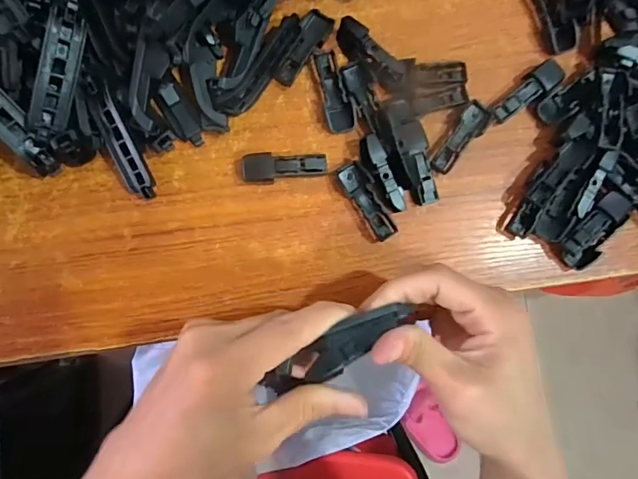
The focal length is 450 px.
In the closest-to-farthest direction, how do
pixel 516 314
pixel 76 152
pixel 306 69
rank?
pixel 516 314 → pixel 76 152 → pixel 306 69

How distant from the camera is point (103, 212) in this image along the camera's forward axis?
26.1cm

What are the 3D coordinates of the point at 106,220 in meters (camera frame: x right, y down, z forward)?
(-0.127, -0.012, 0.261)

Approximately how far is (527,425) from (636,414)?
92.6 centimetres

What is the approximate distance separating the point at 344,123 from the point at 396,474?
36.2 centimetres

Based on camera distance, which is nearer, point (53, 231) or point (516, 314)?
point (516, 314)

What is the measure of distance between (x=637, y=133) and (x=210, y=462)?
0.306 meters

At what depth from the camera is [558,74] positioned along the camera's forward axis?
28.9 centimetres

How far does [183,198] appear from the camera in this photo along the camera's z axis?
0.877 feet

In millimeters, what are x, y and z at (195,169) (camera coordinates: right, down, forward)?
(-76, -43, 270)

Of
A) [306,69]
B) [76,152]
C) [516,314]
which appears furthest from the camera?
[306,69]

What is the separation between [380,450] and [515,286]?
13.59 inches

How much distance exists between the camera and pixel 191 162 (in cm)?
27.0

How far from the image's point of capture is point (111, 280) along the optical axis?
10.24 inches

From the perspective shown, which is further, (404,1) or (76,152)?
(404,1)

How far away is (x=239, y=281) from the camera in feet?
0.876

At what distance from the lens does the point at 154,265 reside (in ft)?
0.867

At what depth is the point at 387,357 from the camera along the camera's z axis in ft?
0.670

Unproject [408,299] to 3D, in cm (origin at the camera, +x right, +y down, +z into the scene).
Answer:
(4.3, 2.9, 22.1)

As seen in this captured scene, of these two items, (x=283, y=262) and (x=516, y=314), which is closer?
(x=516, y=314)

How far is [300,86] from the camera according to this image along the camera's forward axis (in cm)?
28.1

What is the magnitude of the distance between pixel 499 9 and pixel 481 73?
4.6 centimetres

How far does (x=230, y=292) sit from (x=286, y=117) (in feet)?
0.375
